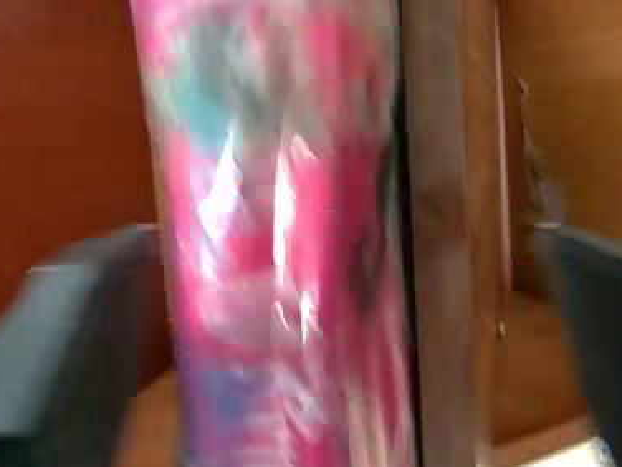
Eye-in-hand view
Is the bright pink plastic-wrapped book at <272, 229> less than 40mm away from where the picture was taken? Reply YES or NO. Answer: NO
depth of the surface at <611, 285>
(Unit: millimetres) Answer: The camera is 90mm from the surface at <611, 285>.
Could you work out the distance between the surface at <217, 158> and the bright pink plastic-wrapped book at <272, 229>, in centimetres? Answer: 1.2cm or so.
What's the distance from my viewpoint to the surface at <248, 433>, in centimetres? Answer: 9.1cm or so.
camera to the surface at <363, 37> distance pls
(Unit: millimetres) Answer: The depth is 96mm.
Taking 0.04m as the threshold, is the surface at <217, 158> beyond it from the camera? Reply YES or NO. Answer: YES
